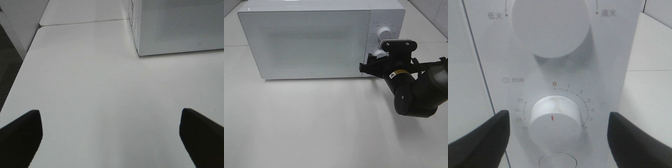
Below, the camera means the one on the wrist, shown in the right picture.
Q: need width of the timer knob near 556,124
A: 34 mm
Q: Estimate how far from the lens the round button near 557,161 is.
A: 163 mm
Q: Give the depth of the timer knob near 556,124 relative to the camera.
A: 115 mm
